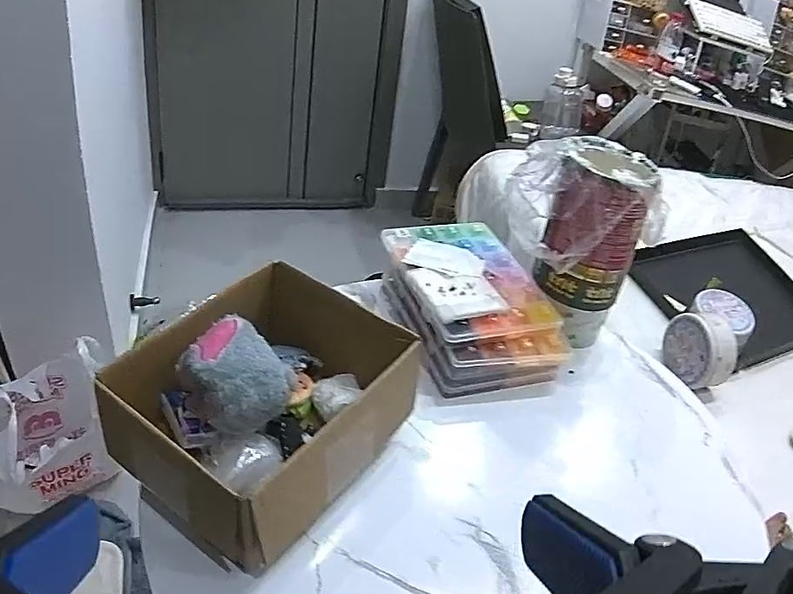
Is a small cleared corner of the counter enough for the grey plush toy if it's enough for the cardboard box at (293, 309)?
A. yes
B. no
Answer: A
Along a one-metre shelf, which could you line up fewer of, end to end: the cardboard box at (293, 309) or the grey plush toy?
A. the cardboard box
B. the grey plush toy
Answer: A
